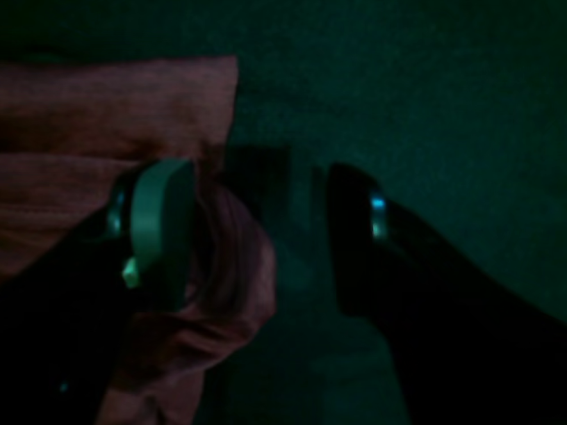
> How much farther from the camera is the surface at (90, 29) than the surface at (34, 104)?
1.2 inches
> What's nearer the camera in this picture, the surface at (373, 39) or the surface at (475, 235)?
The surface at (373, 39)
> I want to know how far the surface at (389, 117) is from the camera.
5.7 inches
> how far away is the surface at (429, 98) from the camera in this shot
5.6 inches
